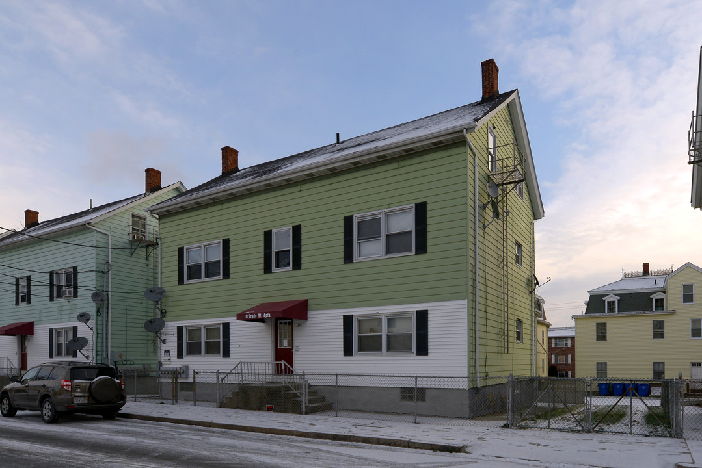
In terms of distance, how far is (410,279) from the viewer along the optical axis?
16.9m

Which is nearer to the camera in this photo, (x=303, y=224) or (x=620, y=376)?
(x=303, y=224)

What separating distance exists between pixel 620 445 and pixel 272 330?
1146 cm

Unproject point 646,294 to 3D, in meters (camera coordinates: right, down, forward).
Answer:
(24.61, 5.07, 49.38)

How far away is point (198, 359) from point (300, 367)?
4797 millimetres

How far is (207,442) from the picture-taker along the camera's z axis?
12.1m

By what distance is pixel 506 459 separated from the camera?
1034cm

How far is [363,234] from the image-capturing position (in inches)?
715

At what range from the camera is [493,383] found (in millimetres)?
17391

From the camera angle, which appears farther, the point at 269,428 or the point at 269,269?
the point at 269,269

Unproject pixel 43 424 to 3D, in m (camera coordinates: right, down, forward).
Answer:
(-8.04, 4.97, 15.48)

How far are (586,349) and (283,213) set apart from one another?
40.0 metres

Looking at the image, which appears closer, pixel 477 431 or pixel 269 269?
pixel 477 431

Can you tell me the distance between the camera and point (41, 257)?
2933cm

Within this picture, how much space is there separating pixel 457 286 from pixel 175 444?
8142 mm

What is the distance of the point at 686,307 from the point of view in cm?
4703

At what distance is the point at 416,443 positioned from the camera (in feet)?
38.5

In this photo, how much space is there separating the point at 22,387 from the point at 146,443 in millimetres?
7122

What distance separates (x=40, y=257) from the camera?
1158 inches

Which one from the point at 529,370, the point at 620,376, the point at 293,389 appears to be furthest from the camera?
the point at 620,376

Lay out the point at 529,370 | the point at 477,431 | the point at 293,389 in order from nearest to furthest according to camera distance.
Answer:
the point at 477,431 → the point at 293,389 → the point at 529,370

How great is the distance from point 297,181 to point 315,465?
1170 cm

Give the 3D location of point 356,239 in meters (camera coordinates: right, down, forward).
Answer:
(0.16, 0.17, 18.16)
